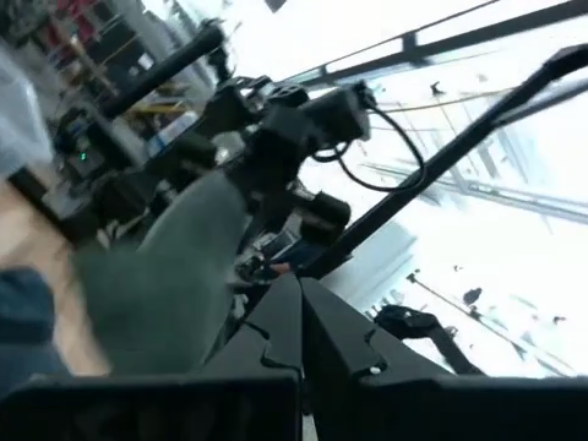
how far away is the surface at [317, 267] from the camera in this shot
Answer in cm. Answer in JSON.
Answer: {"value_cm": 83.5}
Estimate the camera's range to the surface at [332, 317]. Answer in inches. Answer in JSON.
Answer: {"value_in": 3.1}
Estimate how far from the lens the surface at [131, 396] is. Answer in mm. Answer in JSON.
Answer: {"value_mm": 35}
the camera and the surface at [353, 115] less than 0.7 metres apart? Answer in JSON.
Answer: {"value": true}
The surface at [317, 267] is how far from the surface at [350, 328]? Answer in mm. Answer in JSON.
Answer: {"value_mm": 765}
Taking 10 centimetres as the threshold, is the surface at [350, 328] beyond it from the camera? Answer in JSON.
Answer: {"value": false}
